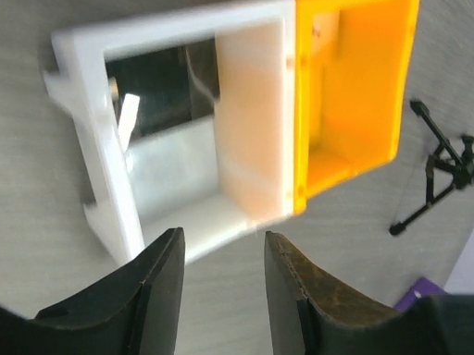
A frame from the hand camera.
Give me the range from the camera to the white bin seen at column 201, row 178. Use mm. No need to be exact.
about 321 mm
lateral offset of the white bin from the gripper fingers, in mm? No need to be exact.
19 mm to the left
